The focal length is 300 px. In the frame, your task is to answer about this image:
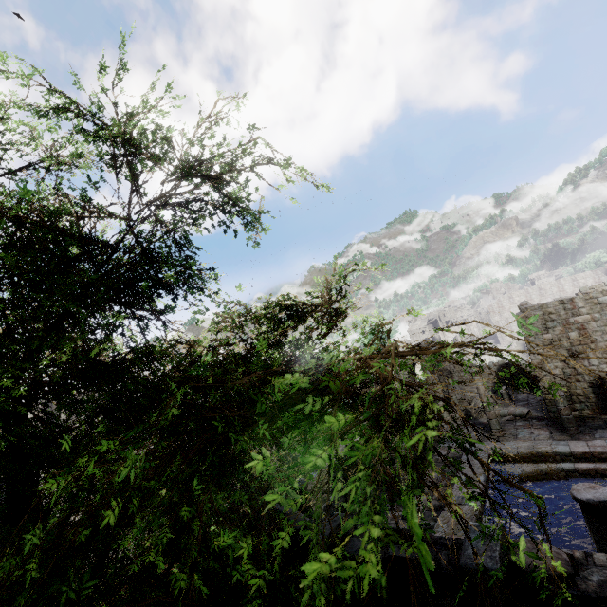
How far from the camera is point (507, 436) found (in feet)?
57.6

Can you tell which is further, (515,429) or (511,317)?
(511,317)

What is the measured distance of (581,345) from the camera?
1783 centimetres

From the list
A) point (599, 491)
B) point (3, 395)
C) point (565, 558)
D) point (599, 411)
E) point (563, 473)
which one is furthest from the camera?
point (599, 411)

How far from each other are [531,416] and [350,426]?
964 inches

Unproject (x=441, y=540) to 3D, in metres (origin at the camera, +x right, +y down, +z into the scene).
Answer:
(2.07, 3.55, 4.56)

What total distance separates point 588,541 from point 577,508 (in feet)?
6.01

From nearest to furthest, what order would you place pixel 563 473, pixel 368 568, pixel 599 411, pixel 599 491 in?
pixel 368 568 → pixel 599 491 → pixel 563 473 → pixel 599 411

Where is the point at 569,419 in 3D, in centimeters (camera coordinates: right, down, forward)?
(1404, 613, 1602)

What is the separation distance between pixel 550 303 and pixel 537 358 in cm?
347

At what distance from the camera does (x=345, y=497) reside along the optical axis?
1468 centimetres

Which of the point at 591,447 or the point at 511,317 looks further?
the point at 511,317

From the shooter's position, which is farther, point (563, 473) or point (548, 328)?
point (548, 328)

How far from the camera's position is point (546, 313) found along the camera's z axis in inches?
736

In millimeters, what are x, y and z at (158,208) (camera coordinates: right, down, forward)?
(-1374, -905, 2883)

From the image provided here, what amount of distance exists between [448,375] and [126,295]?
3288 cm

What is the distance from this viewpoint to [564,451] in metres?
13.9

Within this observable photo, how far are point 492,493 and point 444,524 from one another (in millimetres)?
3819

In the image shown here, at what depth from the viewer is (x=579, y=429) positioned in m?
16.1

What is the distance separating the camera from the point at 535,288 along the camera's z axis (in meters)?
58.4

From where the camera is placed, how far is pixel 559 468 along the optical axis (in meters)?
13.7

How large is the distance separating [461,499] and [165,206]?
50.0 ft

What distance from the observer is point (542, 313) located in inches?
740
